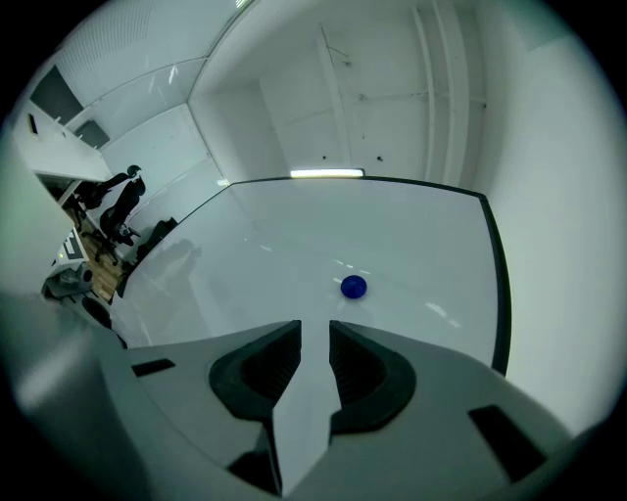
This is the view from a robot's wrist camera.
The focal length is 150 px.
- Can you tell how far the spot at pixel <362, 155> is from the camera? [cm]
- 203.9 cm
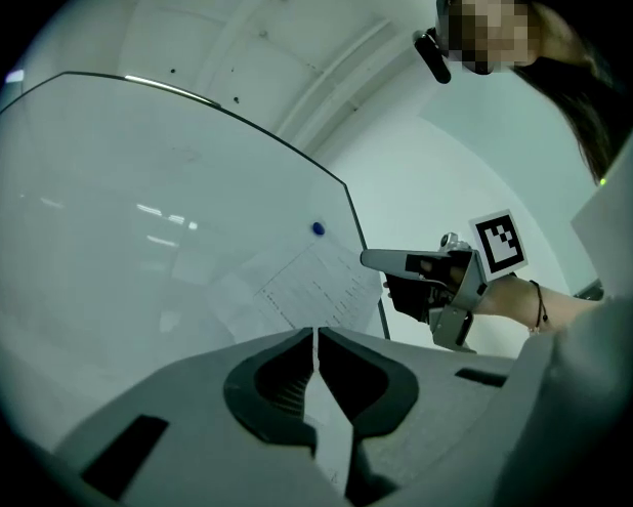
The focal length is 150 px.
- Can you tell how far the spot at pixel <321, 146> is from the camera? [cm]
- 192.0 cm
